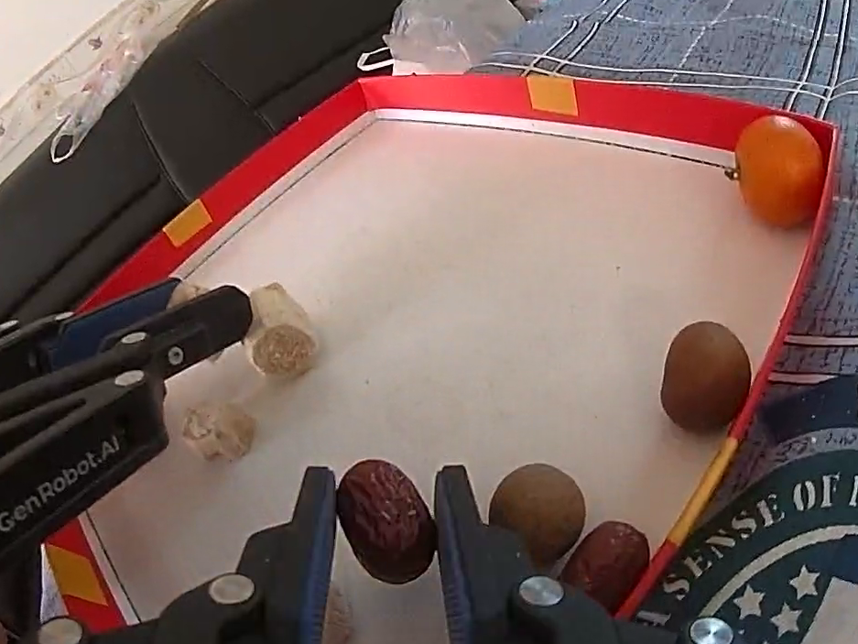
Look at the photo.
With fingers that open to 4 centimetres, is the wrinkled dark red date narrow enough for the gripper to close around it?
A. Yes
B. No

A

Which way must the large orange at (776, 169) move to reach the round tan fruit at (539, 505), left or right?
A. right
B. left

B

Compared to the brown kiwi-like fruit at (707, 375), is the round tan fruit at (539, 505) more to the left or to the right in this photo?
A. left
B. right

A

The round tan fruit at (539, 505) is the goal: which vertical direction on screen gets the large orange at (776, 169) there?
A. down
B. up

A

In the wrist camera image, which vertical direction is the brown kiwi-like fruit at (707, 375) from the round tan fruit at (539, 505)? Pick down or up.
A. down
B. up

B

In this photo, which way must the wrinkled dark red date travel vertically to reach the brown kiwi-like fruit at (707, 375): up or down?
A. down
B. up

B

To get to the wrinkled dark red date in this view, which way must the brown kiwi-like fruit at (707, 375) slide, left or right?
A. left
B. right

A

